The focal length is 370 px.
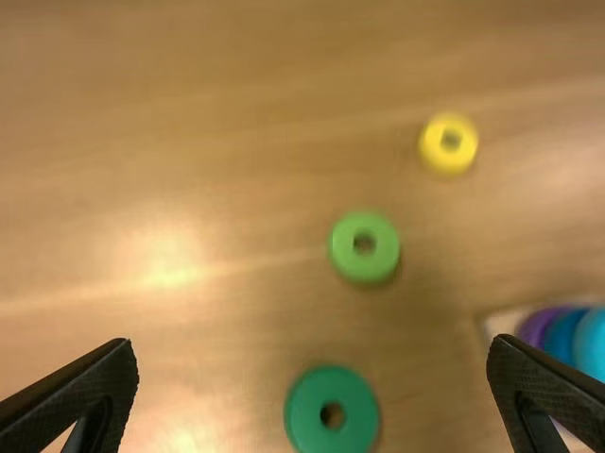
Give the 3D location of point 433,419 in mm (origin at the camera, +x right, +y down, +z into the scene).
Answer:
(82, 125, 235)

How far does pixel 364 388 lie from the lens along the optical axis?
222 mm

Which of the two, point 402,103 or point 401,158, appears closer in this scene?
point 401,158

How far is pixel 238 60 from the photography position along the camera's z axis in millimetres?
335

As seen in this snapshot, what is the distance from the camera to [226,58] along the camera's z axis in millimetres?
336

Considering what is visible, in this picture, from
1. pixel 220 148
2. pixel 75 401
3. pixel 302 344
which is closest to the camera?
pixel 75 401

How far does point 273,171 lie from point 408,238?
117mm

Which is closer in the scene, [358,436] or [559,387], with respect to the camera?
[559,387]

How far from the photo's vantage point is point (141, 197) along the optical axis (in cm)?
28.1

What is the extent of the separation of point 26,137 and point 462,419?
0.385m

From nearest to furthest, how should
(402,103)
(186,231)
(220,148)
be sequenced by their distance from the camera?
(186,231)
(220,148)
(402,103)

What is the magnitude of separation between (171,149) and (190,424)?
20.1 cm

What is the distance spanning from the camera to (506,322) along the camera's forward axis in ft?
0.788

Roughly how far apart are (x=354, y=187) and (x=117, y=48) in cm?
25.1

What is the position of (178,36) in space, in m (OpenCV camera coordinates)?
(-0.119, -0.176, 0.343)

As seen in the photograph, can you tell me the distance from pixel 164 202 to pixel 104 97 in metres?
0.117

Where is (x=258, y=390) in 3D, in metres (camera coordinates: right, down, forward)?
(-0.030, 0.106, 0.236)

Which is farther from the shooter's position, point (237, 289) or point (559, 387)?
point (237, 289)

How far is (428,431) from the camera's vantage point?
0.762 feet

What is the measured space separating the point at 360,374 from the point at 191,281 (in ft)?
0.431

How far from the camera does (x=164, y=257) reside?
0.265 m

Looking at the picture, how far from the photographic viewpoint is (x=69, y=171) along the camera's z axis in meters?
0.286

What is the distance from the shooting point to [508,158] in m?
0.312
